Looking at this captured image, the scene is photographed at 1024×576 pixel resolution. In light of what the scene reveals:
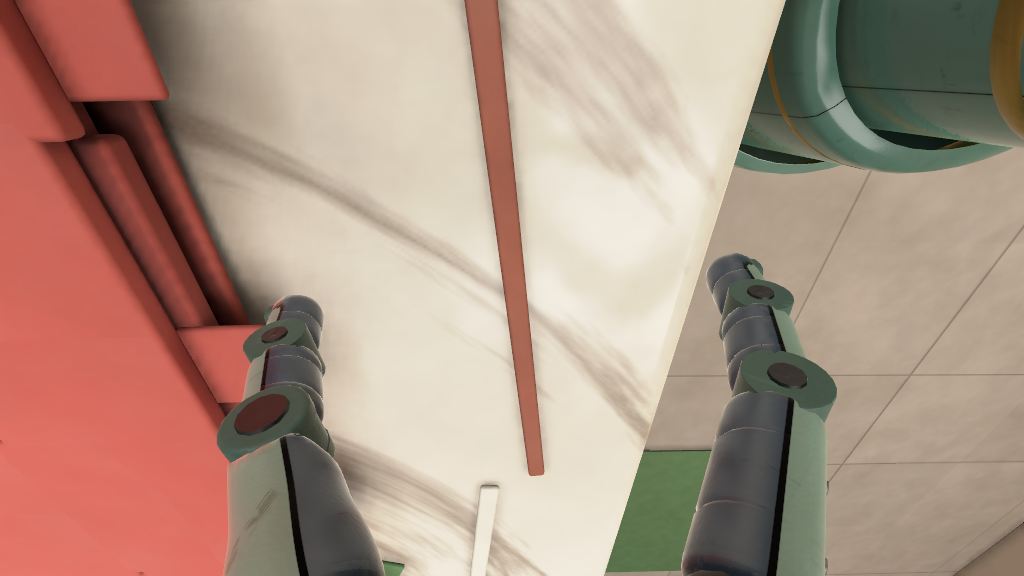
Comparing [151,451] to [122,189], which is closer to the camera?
[122,189]

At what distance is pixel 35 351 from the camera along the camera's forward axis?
0.116m

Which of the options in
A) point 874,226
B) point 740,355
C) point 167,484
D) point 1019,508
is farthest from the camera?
point 1019,508

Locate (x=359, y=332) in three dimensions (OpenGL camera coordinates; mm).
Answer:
(-58, -17, -151)

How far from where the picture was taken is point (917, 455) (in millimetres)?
1454

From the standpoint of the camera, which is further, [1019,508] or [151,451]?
[1019,508]

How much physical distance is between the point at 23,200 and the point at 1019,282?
174.8 centimetres

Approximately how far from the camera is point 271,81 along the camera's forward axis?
0.106m

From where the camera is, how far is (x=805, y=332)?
112.5 centimetres

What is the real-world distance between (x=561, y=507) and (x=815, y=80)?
0.285 meters

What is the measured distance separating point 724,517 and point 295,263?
137 millimetres

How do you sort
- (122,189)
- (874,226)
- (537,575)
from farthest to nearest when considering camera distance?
(874,226)
(537,575)
(122,189)

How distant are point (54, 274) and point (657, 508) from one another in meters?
1.851

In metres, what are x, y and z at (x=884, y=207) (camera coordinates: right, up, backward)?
(0.870, 0.188, -0.928)

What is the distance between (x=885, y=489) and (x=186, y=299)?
2280mm

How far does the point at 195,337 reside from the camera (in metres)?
0.123

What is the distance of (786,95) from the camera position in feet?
0.821

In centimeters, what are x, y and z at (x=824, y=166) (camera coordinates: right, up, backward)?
(29.3, 11.4, -37.3)

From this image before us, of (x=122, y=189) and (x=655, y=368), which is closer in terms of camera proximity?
(x=122, y=189)

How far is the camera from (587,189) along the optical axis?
0.124 meters

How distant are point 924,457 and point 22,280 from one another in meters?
2.223

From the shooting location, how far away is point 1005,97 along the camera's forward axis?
0.169 metres

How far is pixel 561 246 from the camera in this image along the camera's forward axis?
0.134 metres
